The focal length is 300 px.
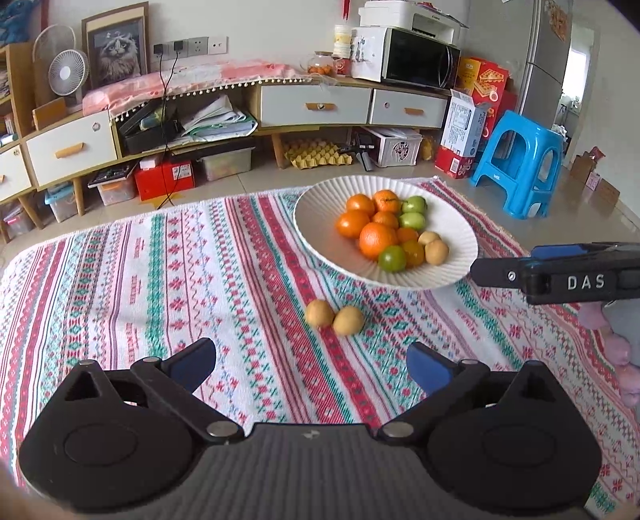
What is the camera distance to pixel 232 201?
380 millimetres

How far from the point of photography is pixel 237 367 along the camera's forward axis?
22.2cm

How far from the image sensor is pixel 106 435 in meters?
0.05

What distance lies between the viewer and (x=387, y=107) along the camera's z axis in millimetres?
1153

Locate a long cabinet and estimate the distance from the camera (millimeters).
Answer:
(312, 104), 1034 millimeters

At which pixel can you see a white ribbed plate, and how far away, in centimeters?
(320, 200), 35.7 centimeters

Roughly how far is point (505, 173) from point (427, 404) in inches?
62.63

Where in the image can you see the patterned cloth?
(160, 280)

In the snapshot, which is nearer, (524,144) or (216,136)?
(216,136)

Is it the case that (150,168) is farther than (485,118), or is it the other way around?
(485,118)

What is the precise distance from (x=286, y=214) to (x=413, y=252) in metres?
0.17

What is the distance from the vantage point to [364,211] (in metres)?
0.34

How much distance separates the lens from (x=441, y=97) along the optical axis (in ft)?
3.88

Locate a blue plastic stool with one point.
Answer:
[520, 164]

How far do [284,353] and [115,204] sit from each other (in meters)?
1.12

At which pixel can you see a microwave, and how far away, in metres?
(416, 58), 0.989 metres

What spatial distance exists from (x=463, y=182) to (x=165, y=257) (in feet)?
4.80

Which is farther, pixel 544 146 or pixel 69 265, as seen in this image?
pixel 544 146

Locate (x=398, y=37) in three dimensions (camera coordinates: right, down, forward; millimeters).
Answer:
(358, -969, 894)

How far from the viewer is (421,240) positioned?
0.31 metres

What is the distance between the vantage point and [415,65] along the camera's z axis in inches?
39.89

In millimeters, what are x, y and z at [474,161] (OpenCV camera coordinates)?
(863, -594, 1325)
